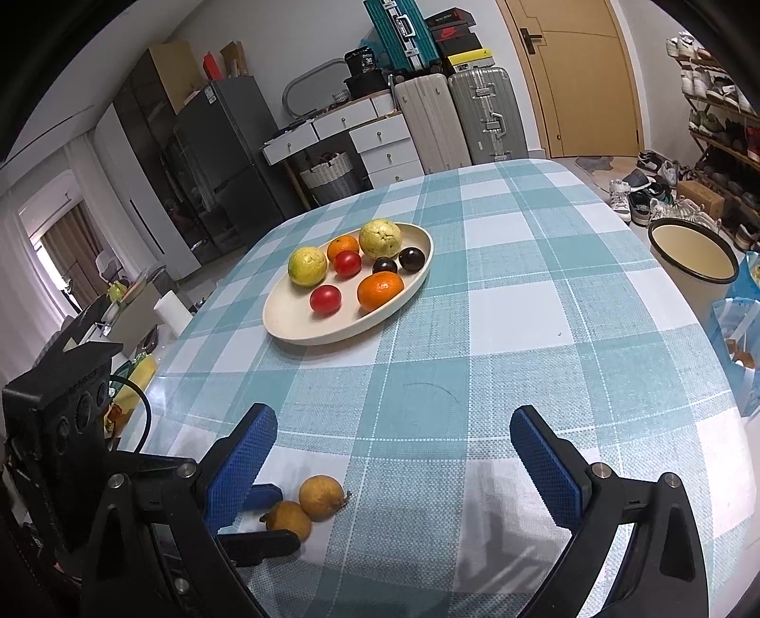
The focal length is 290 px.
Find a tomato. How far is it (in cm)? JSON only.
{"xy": [326, 299], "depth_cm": 27.5}
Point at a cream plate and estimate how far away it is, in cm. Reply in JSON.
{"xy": [291, 320], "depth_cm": 30.7}
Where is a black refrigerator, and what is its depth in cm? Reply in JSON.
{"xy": [223, 130], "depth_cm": 142.2}
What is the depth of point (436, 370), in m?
0.201
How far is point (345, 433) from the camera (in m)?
0.189
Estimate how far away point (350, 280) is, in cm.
32.6
